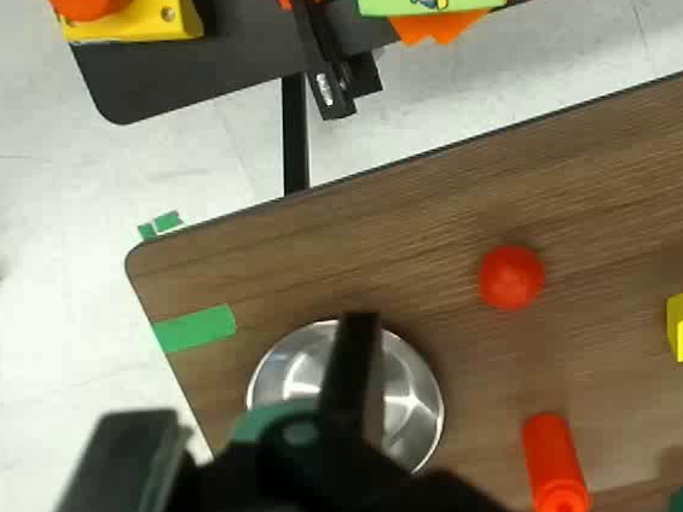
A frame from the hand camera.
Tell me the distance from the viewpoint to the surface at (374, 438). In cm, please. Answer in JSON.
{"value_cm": 13.4}
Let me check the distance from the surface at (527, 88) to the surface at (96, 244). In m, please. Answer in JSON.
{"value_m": 0.704}
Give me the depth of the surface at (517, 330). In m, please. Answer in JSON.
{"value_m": 0.612}
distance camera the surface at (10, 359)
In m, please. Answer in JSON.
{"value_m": 1.547}
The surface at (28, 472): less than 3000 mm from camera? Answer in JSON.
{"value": true}
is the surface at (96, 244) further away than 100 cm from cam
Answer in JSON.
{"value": true}
